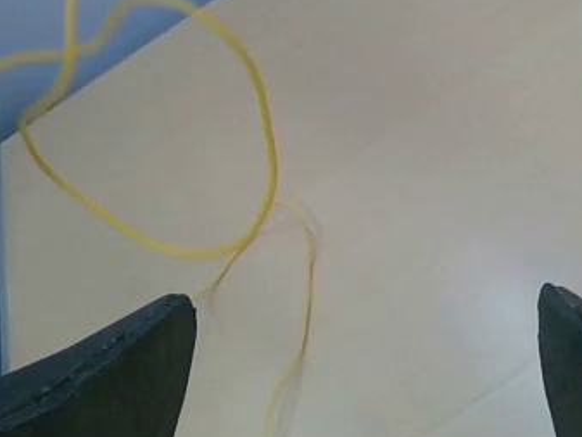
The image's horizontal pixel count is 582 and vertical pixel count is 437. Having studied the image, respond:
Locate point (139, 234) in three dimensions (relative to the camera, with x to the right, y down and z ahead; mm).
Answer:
(-119, 12, 564)

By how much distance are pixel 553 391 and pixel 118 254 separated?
471 millimetres

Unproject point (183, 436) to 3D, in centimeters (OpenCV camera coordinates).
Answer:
(-6.5, 13.5, 43.7)

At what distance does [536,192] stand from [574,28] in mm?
141

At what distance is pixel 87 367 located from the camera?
104 mm

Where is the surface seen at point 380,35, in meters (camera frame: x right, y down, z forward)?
(0.074, -0.151, 0.556)

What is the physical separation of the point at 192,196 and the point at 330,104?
13.1 centimetres

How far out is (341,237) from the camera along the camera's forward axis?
0.461 meters

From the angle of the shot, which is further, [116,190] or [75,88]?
[75,88]

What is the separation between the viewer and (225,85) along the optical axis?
2.038 ft

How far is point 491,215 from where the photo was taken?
0.412 meters

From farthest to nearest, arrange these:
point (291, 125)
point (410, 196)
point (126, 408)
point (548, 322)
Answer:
point (291, 125), point (410, 196), point (548, 322), point (126, 408)

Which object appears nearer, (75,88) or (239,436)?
(239,436)

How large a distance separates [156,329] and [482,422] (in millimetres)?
266

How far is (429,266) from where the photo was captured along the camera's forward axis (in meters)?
0.414

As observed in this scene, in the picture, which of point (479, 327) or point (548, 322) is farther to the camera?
point (479, 327)

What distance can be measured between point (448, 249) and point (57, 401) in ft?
1.134

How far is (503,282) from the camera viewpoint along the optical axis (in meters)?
0.383

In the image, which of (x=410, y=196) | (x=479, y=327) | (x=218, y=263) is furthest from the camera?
(x=218, y=263)

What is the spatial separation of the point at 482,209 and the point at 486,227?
1.3cm

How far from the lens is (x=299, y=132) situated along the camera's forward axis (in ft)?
1.771

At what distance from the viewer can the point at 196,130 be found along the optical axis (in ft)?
1.988

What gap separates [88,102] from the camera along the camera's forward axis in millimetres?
717
